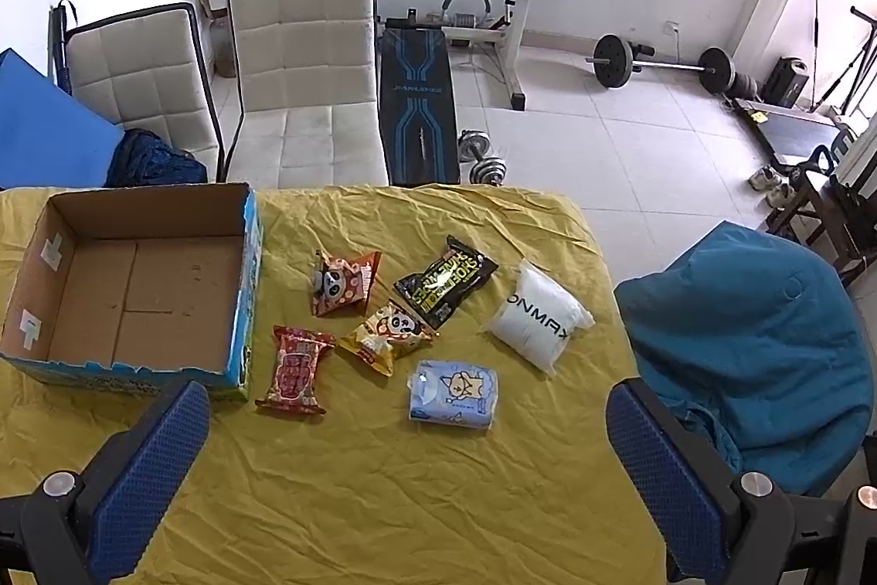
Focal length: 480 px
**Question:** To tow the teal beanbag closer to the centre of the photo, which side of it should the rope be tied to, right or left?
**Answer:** Left

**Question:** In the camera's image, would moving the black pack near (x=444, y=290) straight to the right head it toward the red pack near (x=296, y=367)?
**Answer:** No

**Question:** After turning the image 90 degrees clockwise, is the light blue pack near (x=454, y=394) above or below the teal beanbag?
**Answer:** Above

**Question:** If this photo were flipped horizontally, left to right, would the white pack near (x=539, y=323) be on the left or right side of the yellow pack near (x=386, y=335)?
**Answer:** Left

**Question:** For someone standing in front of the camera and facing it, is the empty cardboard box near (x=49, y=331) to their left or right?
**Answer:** Right

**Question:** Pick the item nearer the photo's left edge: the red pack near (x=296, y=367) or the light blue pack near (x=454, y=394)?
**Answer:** The red pack

